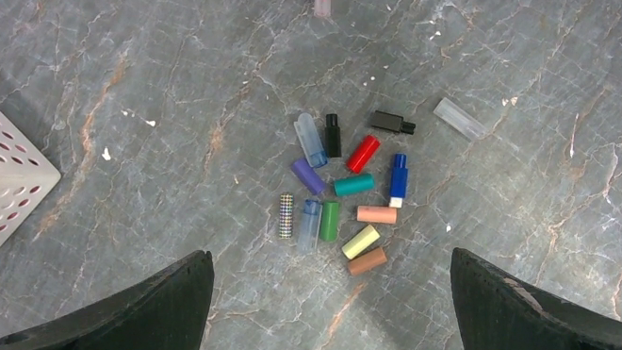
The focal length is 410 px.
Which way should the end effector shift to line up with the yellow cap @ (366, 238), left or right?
To reach the yellow cap @ (366, 238), the hand has to go right.
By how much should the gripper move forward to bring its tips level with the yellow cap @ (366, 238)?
Only counting the approach direction, the yellow cap @ (366, 238) is forward of the fingertip plane by 0.104m.
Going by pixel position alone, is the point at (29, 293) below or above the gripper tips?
The point at (29, 293) appears below the gripper tips in the frame.
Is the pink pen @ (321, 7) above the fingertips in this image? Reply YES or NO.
YES.
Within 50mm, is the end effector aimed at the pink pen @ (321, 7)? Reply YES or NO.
YES
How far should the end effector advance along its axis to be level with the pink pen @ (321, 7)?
The axial distance from the jaws to the pink pen @ (321, 7) is 0.243m.
